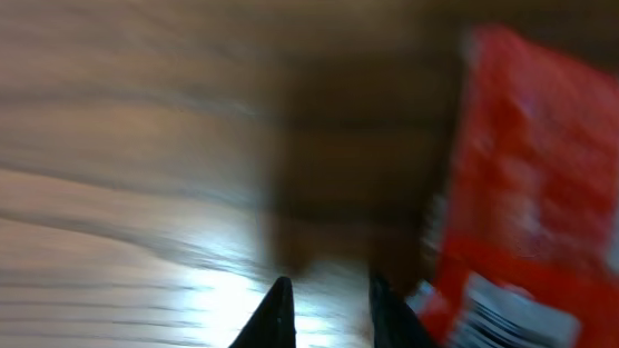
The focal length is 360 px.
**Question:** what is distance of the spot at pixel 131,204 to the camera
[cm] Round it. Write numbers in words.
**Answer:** Eleven centimetres

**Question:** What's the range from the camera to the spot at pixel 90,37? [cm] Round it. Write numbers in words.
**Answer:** Ten centimetres

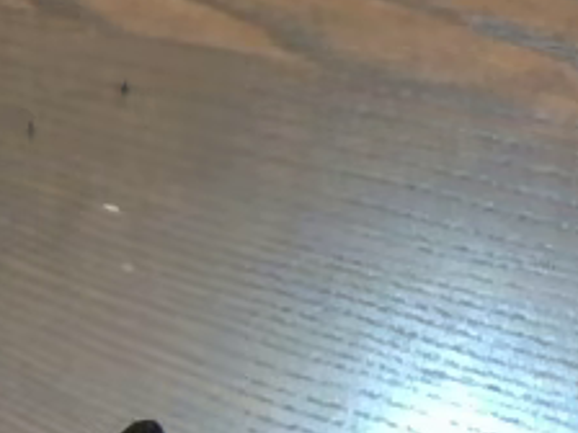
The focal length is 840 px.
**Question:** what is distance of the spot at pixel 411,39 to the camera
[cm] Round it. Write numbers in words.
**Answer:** Twenty centimetres

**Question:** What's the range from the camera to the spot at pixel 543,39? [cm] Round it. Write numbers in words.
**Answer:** Nineteen centimetres

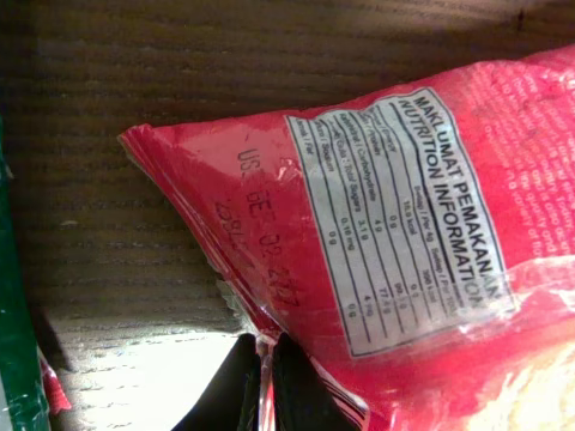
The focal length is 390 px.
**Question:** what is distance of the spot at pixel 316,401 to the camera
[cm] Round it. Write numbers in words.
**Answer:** Six centimetres

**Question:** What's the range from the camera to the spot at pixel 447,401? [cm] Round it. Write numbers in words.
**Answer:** Seven centimetres

